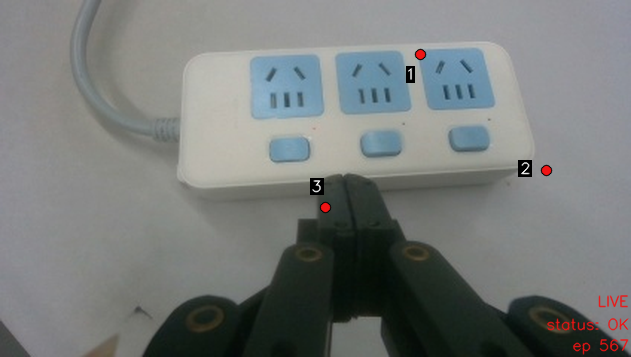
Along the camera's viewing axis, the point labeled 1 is 6 in out.
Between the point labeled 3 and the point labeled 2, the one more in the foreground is the point labeled 3.
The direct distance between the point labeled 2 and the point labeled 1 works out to 4 in.
